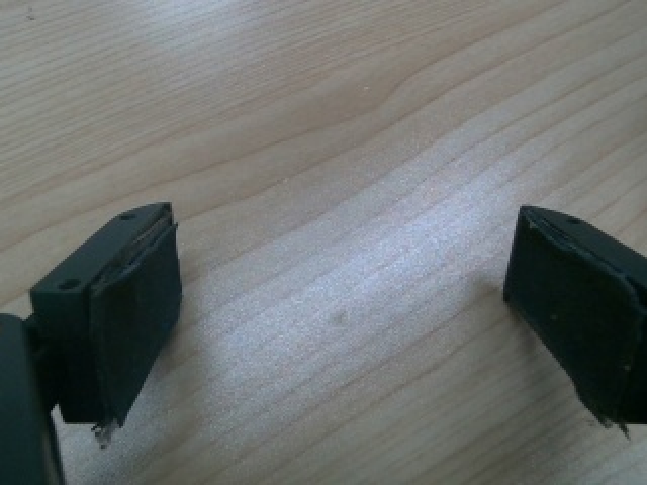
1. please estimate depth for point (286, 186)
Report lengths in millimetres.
~117 millimeters
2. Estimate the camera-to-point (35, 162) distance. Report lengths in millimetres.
~118 millimeters
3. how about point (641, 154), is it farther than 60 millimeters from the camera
yep
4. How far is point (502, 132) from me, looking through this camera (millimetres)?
~128 millimeters
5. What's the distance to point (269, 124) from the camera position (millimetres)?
~126 millimeters
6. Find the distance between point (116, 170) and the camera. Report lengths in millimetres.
~118 millimeters
